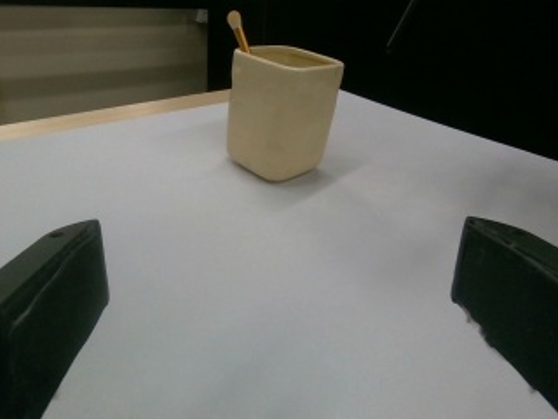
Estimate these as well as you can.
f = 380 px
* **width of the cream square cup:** 9.8 cm.
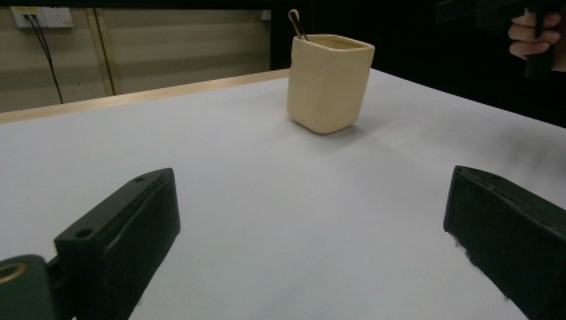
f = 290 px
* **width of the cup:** 9.8 cm.
